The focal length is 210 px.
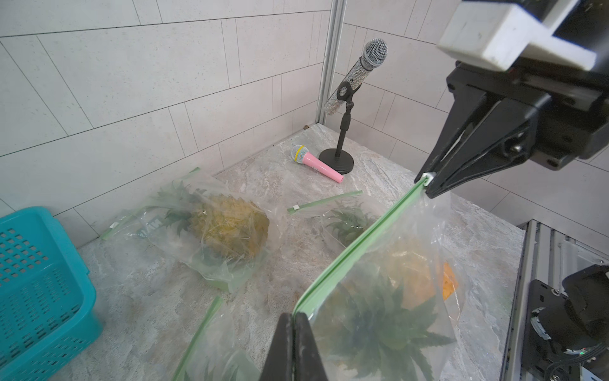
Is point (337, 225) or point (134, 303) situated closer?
point (134, 303)

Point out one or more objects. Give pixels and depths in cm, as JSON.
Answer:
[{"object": "pink microphone", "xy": [316, 163], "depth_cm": 62.3}]

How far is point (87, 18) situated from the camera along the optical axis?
0.315m

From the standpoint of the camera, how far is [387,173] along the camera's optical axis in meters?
0.658

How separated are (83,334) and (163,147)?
1.136ft

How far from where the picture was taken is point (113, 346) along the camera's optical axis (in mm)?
322

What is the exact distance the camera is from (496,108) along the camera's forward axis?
0.166 m

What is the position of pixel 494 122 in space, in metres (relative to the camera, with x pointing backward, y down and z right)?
(-0.167, -0.057, 0.156)

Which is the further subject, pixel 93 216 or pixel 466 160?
pixel 93 216

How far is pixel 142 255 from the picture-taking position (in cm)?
41.7

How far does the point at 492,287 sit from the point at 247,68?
723 mm

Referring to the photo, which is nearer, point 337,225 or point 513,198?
point 337,225

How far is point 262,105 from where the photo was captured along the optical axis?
63.8 cm

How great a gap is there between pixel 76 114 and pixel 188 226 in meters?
0.252

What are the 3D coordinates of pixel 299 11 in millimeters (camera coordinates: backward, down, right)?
(-572, -473, 10)

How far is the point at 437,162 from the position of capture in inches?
7.90

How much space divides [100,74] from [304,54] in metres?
0.517

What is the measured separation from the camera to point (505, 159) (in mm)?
181
